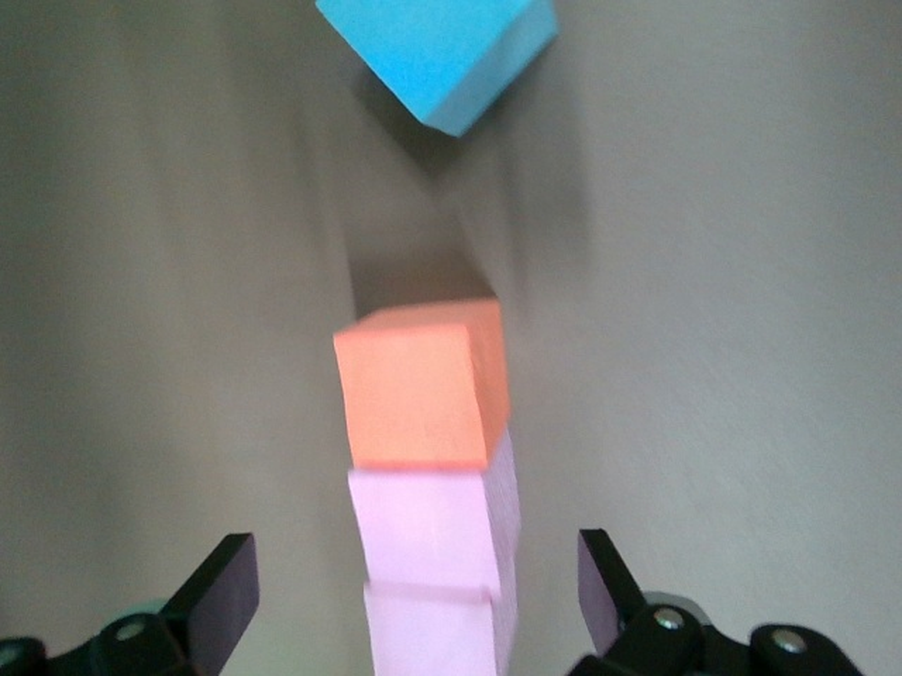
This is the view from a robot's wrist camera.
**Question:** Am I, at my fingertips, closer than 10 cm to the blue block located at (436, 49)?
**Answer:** No.

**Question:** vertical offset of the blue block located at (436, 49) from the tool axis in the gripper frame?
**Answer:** Up: 15.5 cm.

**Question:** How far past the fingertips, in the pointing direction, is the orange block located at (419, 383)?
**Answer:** 5.6 cm.

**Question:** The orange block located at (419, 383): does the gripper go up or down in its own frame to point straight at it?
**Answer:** Up.

